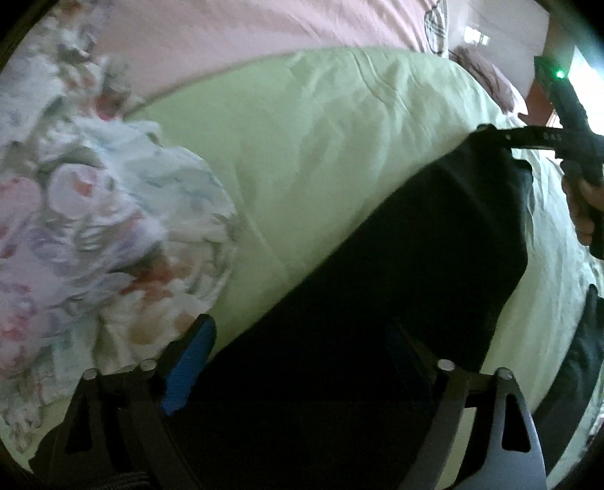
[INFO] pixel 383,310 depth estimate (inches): 4.8
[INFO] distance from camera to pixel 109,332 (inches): 3.9
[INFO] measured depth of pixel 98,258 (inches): 3.5
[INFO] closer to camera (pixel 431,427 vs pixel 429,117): pixel 431,427
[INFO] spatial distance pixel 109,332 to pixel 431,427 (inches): 6.3
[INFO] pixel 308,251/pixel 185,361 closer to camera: pixel 185,361
